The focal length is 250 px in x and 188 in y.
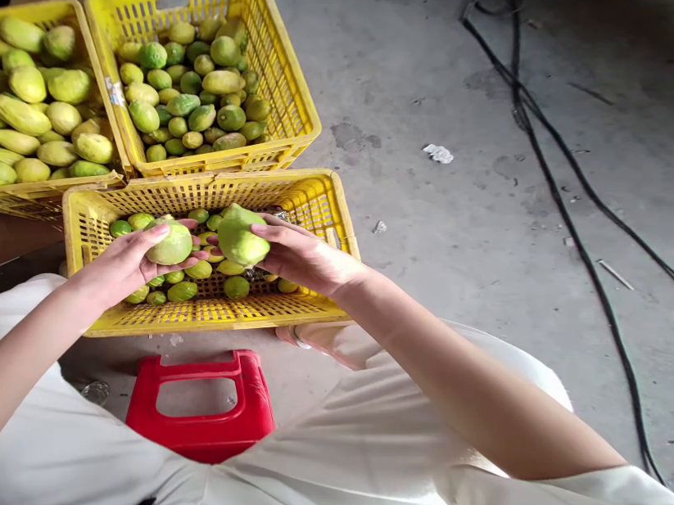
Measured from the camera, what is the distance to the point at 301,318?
0.46 metres

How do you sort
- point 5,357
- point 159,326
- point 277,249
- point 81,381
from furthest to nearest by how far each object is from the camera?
1. point 81,381
2. point 159,326
3. point 277,249
4. point 5,357

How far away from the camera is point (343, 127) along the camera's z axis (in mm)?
805

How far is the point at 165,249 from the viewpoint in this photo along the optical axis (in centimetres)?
18.9

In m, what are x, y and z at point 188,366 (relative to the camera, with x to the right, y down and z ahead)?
(-0.307, 0.357, 0.525)

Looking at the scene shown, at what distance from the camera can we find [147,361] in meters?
0.53

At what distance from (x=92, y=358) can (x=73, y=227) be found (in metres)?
0.52

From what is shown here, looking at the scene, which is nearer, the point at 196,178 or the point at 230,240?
the point at 230,240

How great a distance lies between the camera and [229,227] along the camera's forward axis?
22.5 centimetres

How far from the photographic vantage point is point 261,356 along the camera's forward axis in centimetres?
67.2

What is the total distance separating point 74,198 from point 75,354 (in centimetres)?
57.2

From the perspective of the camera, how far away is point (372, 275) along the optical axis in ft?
0.88

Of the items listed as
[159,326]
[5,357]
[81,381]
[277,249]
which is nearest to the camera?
[5,357]

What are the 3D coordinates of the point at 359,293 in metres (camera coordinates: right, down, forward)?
(0.017, 0.047, 0.266)

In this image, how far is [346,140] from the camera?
2.647 ft

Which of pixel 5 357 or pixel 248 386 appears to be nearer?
pixel 5 357

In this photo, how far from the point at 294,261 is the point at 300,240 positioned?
0.06 metres

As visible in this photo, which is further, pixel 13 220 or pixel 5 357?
pixel 13 220

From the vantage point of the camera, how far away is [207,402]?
2.033 feet

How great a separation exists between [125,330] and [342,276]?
0.35 m

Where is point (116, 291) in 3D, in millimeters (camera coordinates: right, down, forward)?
(-182, 51, 176)

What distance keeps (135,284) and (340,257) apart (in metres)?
0.20

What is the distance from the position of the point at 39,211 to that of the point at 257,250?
2.028 ft
